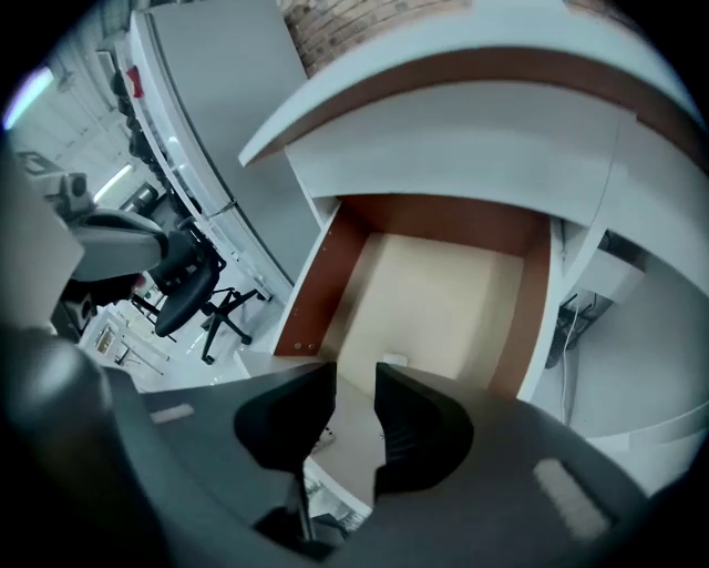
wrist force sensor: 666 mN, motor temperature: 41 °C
How much distance separates the camera from the open drawer at (311,277)?

261 millimeters

how far away is the open drawer at (311,277) from the point at (337,290)

65 millimeters

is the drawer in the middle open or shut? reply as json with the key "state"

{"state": "open"}

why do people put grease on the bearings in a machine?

grease cuts down friction and wear so the parts keep turning smoothly.

the depth at the point at (430,151)?

104 millimeters

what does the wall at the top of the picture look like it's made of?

brick

Which sits further from the lens, the point at (337,290) or the point at (269,359)?

the point at (337,290)

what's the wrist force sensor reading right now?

the wrist force sensor reads 666 mN.

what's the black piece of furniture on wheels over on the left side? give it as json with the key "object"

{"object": "office chair"}

